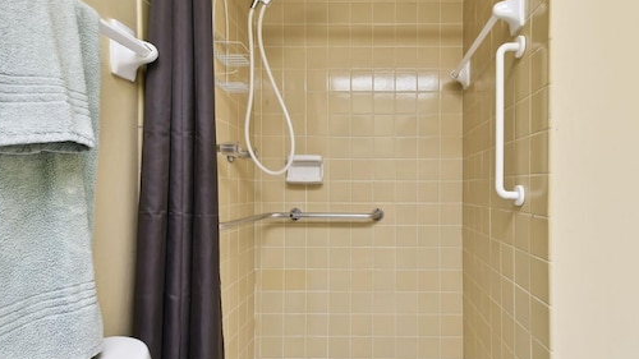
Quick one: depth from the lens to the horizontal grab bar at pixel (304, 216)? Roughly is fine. 1.99m
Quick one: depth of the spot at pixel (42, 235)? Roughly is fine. 0.82m
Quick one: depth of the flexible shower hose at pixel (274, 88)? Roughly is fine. 1.75m
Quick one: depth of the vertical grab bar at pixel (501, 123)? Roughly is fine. 1.25m
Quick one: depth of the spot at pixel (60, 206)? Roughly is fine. 0.84m
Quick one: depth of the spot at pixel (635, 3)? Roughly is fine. 1.12m
